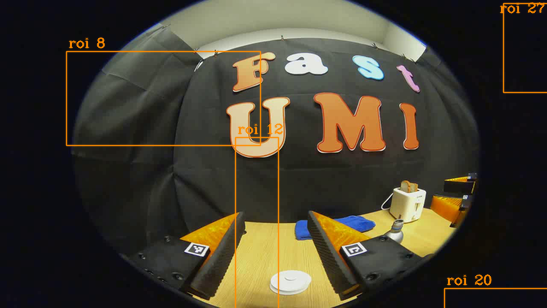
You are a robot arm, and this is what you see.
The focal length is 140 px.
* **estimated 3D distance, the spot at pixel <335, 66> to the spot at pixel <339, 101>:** 29.5 cm
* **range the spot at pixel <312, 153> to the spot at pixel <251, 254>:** 54.4 cm
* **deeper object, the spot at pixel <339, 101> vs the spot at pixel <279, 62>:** The spot at pixel <279, 62>
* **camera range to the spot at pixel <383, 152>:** 51.0 cm
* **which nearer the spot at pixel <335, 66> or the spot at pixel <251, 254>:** The spot at pixel <251, 254>
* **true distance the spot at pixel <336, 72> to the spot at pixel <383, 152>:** 55.7 cm
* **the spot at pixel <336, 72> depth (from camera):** 57.1 cm
